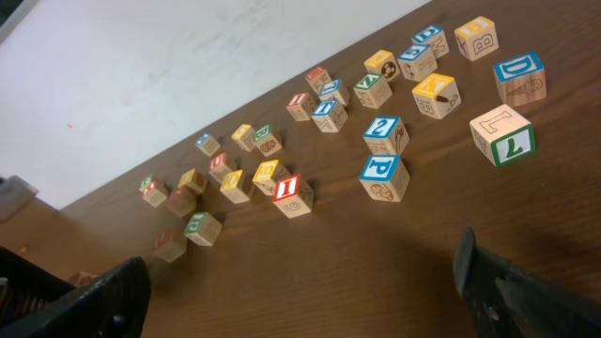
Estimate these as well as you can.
If the robot turns its camera a little to the right, does the yellow block located at (481, 23) move toward the middle of the view?
Answer: yes
Someone who gets it right says the yellow block located at (481, 23) is on which side of the gripper in the camera view, left or right?
Answer: right
If the camera had to dodge the cube located at (437, 97), which way should it dodge, right or left?
Answer: left
